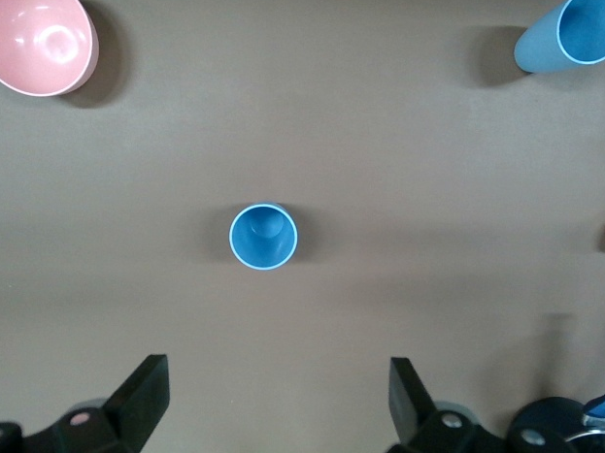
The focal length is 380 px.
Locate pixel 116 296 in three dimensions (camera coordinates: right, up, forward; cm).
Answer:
(-27.8, -10.4, 56.0)

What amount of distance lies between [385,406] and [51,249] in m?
0.57

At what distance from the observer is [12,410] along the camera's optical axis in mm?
598

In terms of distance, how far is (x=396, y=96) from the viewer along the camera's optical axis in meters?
0.51

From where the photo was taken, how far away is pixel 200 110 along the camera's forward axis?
1.661 feet

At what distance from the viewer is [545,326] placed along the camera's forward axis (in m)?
0.58

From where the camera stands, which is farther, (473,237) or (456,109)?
(473,237)

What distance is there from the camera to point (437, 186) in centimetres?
53.5

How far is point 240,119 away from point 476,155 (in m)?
0.33

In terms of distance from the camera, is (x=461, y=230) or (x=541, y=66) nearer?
(x=541, y=66)

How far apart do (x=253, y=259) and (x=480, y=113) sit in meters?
0.37

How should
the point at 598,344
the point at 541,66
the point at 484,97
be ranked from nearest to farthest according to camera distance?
the point at 541,66
the point at 484,97
the point at 598,344

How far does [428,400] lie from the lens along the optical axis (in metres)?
0.12

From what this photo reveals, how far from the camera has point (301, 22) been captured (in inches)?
19.13

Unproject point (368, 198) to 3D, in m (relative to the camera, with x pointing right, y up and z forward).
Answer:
(0.094, 0.040, 0.536)

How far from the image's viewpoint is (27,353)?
0.58m

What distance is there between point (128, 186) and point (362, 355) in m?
0.43

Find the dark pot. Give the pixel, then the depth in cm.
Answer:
(550, 414), 58.7 cm
